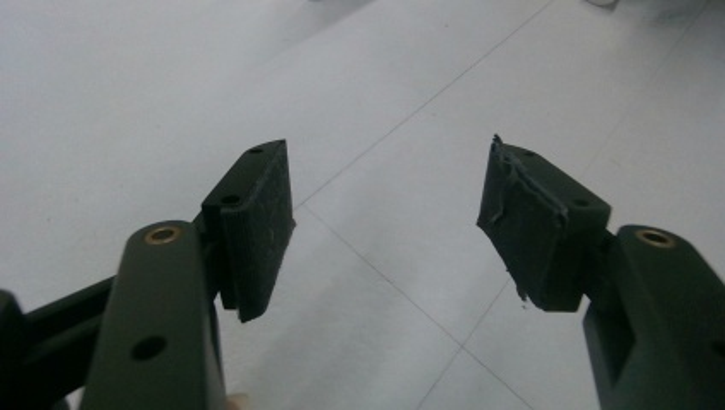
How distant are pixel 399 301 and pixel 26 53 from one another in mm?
244

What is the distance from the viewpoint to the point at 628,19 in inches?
11.49

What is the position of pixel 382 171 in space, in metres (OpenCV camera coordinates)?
(0.010, -0.017, 0.190)

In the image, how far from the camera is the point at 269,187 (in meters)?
0.093

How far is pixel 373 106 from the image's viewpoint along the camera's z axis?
213 millimetres

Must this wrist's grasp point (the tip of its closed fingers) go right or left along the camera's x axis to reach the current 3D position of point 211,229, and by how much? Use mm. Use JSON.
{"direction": "left", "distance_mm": 37}

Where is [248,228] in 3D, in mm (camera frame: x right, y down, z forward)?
(-24, 5, 79)

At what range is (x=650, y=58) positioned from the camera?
0.875 feet

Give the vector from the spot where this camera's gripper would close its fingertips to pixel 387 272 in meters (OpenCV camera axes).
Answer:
(0.006, 0.034, 0.054)

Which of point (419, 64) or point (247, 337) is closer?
point (247, 337)

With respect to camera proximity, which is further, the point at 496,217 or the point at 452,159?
the point at 452,159

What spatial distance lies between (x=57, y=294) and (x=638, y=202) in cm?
27.4

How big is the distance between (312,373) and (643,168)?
21.1 centimetres

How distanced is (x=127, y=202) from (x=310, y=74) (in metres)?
0.120

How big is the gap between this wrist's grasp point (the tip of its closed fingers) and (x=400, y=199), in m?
0.076

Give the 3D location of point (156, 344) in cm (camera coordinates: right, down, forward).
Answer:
(-3.1, 2.1, 5.6)

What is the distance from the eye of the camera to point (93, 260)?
5.93 inches

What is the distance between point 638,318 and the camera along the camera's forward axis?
6.2 centimetres

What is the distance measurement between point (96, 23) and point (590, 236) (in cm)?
28.3

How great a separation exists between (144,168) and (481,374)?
175 mm

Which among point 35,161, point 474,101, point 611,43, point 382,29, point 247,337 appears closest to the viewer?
point 247,337

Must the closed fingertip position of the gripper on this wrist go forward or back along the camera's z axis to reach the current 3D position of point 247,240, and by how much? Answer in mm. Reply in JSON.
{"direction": "back", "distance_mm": 28}

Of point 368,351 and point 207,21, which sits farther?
point 207,21

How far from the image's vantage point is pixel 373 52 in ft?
0.781

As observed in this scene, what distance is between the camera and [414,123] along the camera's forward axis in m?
0.209

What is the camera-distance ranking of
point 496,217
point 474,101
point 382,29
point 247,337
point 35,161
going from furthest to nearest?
point 382,29, point 474,101, point 35,161, point 247,337, point 496,217

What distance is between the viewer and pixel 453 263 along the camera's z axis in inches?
6.59
